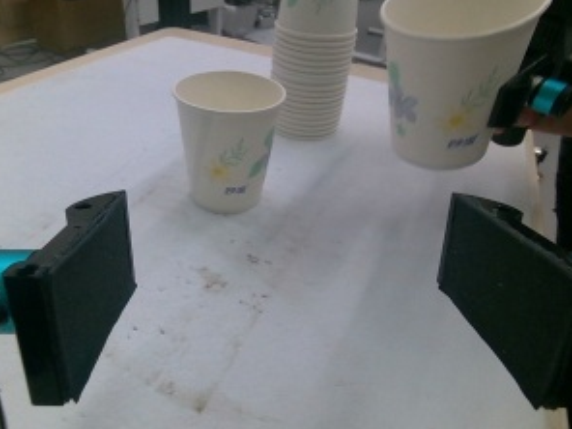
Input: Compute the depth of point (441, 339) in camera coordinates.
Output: 23.0 centimetres
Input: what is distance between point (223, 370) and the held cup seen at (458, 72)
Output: 17.4 centimetres
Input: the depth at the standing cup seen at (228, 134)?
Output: 24.9 centimetres
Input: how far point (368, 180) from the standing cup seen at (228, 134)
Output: 14.7 centimetres
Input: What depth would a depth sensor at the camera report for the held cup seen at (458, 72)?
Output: 19.4 centimetres
